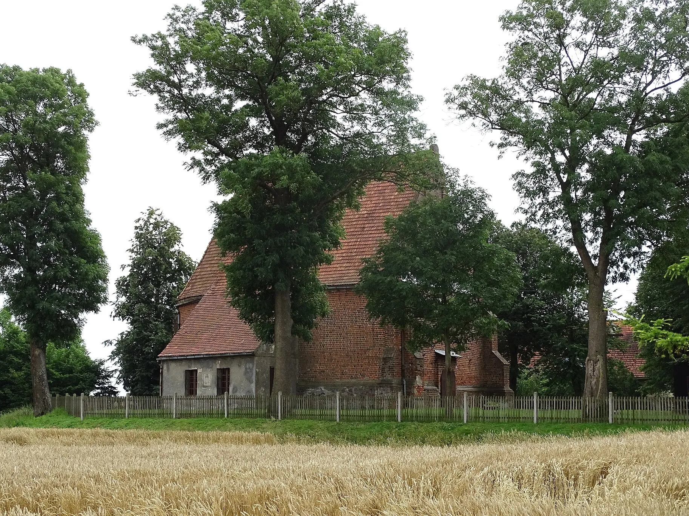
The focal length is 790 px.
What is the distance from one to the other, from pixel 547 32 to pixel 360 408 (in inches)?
667

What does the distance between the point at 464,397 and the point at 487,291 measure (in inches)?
179

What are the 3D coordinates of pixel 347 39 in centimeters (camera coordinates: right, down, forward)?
(12, -932, 3366)

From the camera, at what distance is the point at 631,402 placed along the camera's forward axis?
2813 cm

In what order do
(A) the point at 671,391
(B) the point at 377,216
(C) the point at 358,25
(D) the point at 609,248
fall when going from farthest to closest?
(A) the point at 671,391
(B) the point at 377,216
(C) the point at 358,25
(D) the point at 609,248

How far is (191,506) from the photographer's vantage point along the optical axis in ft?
31.7

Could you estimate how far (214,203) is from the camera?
1361 inches

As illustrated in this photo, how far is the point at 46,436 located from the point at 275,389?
32.5 feet

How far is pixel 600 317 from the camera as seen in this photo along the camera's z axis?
100ft

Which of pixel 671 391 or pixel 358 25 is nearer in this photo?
pixel 358 25

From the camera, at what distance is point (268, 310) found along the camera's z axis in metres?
35.2

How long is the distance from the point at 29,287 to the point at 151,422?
1046 centimetres

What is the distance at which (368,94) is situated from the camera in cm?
3380

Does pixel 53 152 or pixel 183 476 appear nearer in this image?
pixel 183 476

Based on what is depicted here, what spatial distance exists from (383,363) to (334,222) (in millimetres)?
7160

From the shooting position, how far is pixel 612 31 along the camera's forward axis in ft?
99.9

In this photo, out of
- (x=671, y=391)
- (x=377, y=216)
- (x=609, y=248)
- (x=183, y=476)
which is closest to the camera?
(x=183, y=476)

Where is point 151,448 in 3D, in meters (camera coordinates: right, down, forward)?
(-4.72, 4.65, 19.34)

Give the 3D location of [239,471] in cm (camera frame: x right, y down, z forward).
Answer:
(-158, 323, 1192)

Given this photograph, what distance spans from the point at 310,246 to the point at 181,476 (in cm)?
2185

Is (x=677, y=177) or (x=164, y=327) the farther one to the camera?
(x=164, y=327)

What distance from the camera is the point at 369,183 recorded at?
42.9 m

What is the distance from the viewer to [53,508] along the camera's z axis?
10.4 m
